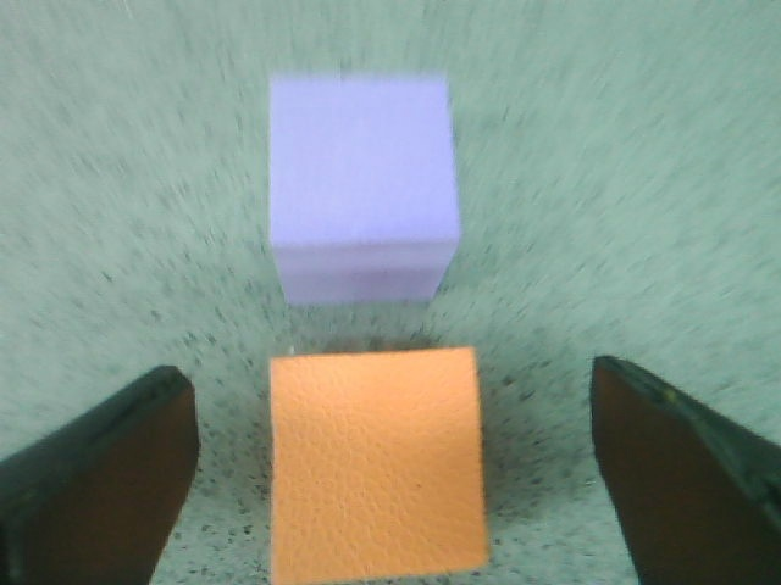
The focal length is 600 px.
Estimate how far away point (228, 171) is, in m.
0.256
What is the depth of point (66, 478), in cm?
7.0
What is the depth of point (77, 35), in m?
0.274
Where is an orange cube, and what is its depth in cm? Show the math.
Pixel: (378, 490)
Opposite edges: (274, 471), (481, 459)
Apparent span = sqrt((481 - 274)^2 + (471 - 459)^2) = 207 px
Physical span: about 5.6 cm
Distance from the camera = focal length * physical span / apparent span = 600 * 5.6 / 207 = 16.2 cm
